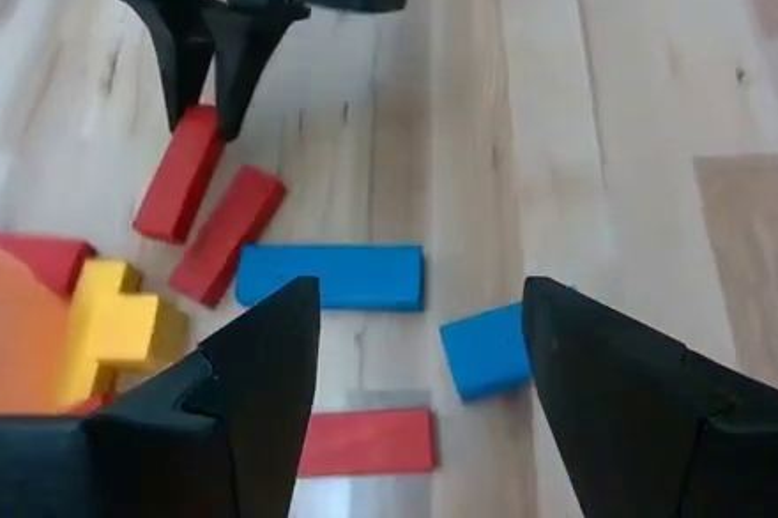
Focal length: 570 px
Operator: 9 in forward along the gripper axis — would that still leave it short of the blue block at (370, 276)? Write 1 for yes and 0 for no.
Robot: 0
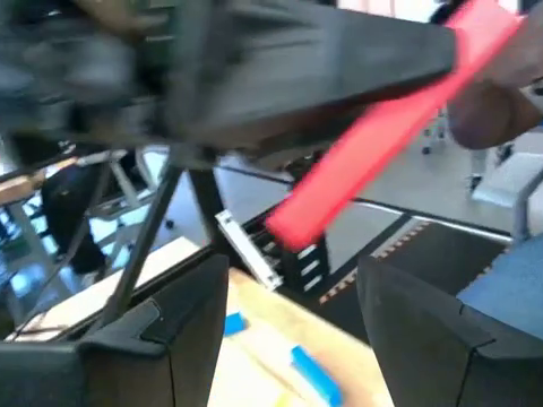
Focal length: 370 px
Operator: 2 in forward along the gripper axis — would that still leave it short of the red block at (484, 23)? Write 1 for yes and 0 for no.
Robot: 0
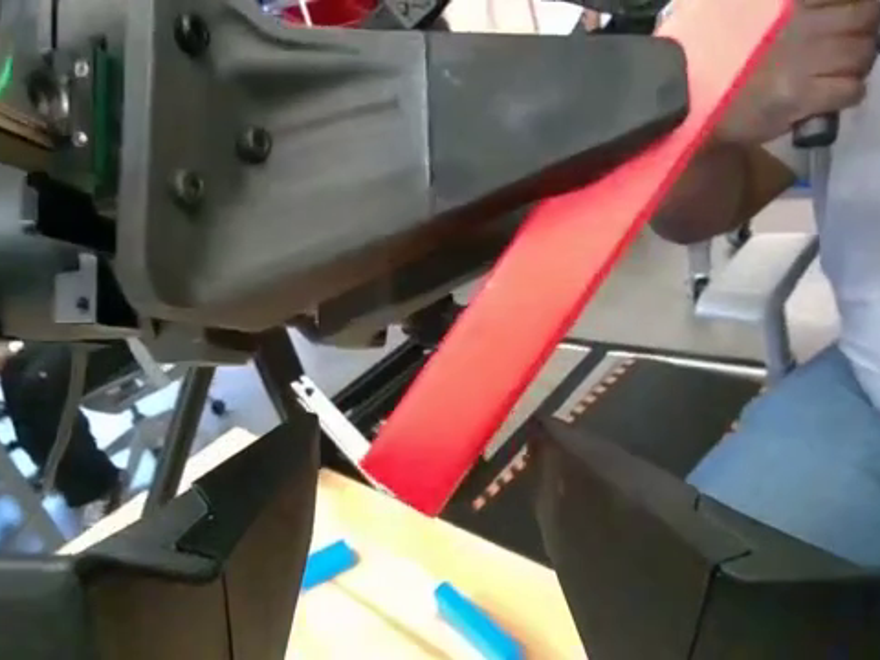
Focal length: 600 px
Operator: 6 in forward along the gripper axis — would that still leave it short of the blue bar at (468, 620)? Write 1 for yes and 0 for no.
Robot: 1
